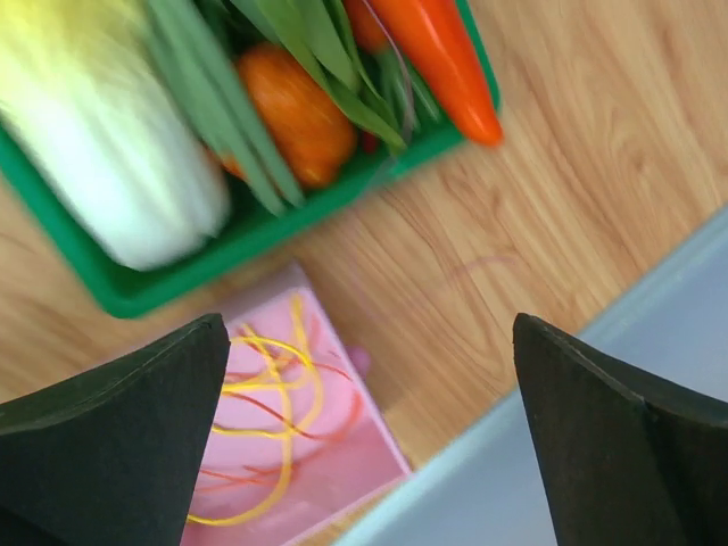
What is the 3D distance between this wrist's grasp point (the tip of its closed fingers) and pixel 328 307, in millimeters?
204

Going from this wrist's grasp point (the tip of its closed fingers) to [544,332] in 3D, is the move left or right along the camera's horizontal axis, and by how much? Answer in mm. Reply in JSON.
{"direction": "right", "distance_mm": 50}

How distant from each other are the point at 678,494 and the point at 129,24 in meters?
0.253

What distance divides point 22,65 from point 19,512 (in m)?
0.200

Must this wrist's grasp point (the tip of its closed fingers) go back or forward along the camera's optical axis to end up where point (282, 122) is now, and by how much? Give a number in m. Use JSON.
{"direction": "forward", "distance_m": 0.096}

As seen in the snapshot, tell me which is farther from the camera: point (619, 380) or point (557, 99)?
point (557, 99)

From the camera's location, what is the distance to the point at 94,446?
0.267ft

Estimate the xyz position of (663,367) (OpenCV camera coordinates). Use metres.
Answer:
(0.253, 0.080, 0.407)

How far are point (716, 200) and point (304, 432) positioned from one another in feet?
1.282

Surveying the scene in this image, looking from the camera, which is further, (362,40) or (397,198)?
(397,198)

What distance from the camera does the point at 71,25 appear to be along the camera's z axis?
0.197 meters

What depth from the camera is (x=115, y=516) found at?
88 mm

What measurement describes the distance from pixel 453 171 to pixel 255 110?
158 millimetres

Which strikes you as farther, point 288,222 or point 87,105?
point 288,222

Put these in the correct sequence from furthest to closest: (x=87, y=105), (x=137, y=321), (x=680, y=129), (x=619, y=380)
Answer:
(x=680, y=129), (x=137, y=321), (x=87, y=105), (x=619, y=380)

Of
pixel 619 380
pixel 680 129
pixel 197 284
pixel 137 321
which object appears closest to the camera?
pixel 619 380

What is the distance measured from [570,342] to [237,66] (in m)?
0.198

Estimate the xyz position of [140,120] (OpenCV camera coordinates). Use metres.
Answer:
(-0.103, -0.071, 0.226)

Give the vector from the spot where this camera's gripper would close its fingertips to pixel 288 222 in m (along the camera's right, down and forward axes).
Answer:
(-0.037, -0.045, 0.117)

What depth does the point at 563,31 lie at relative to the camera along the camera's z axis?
33.6 centimetres

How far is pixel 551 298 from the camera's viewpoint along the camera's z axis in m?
0.395

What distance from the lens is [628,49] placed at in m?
0.350

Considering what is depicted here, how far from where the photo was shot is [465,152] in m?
0.344

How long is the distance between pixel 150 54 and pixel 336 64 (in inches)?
3.42

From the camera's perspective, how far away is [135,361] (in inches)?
4.20

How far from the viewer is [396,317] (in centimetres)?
36.6

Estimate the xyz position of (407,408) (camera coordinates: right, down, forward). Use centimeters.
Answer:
(3.5, 10.9, 39.1)
